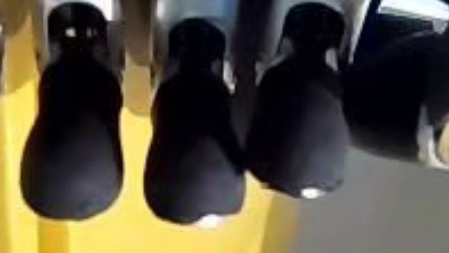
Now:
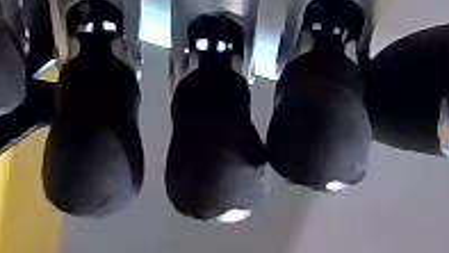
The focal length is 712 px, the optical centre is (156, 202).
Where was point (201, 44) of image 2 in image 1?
moved
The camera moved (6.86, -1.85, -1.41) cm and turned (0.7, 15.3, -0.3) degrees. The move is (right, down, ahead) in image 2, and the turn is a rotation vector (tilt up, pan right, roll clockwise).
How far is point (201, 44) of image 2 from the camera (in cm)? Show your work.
In image 1: it moved, so can't triangulate
Estimated depth: about 12.1 cm
